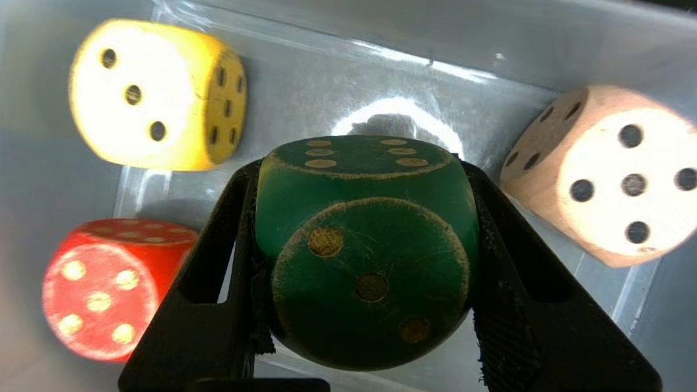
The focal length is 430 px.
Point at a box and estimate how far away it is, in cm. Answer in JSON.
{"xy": [303, 29], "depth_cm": 18.4}
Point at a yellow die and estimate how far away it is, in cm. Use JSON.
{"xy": [158, 95], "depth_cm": 14.6}
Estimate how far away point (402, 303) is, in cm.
7.9
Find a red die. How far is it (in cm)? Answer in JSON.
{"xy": [104, 286], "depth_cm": 16.1}
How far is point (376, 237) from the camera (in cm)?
7.6
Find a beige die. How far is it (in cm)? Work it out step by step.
Location: (613, 174)
Edge pixels: (570, 238), (664, 106)
Apparent size = sqrt((664 - 570)**2 + (238 - 106)**2) = 162 px
Physical size ~ 4.8 cm
Distance = focal length * physical size / apparent size = 430 * 4.8 / 162 = 12.7 cm
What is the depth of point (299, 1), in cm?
16.5
